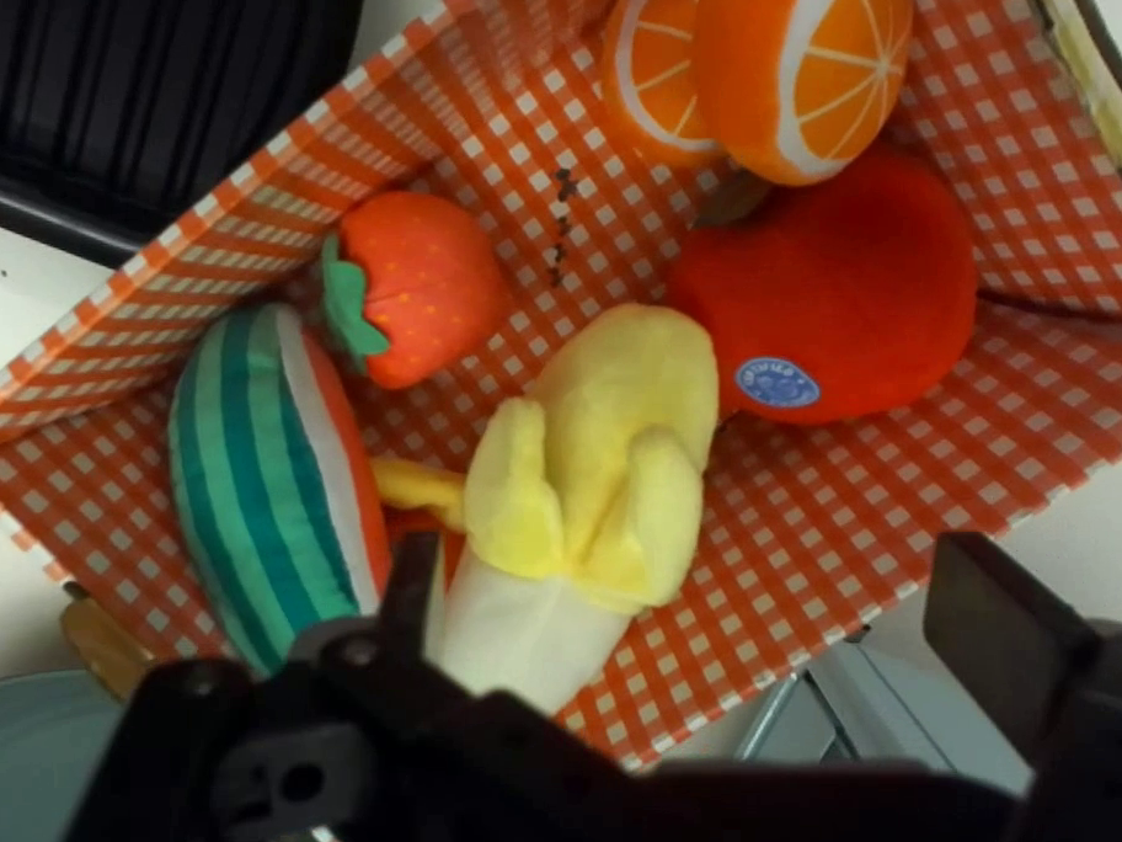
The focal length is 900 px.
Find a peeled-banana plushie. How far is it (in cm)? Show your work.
Position in the image: (578, 515)
Edges: (507, 400), (645, 606)
Apparent size = √((645 - 507)² + (606 - 400)²) = 248 px
Real size ≈ 6.3 cm
Depth = focal length × real size / apparent size = 900 × 6.3 / 248 = 22.9 cm
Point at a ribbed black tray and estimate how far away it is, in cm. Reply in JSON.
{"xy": [53, 112], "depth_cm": 28.1}
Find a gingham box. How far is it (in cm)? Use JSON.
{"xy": [1075, 408], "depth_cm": 23.1}
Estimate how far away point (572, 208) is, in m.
0.29
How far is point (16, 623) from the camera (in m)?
0.34
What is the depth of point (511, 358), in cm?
30.2
